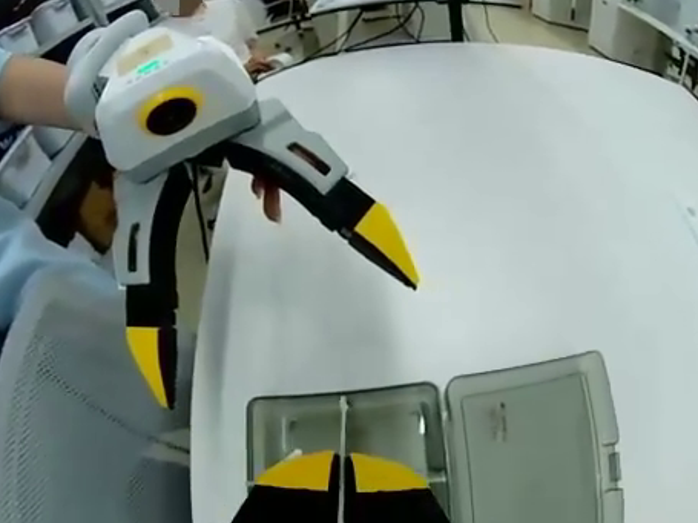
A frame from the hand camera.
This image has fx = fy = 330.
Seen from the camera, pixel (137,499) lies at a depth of eighteen centimetres.
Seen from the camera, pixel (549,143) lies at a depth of thirty-two centimetres.
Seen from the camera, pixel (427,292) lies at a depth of twenty-five centimetres.
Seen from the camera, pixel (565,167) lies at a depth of thirty centimetres.
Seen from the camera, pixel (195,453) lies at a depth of twenty centimetres.
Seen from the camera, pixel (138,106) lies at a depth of ten centimetres.
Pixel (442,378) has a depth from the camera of twenty-one centimetres.
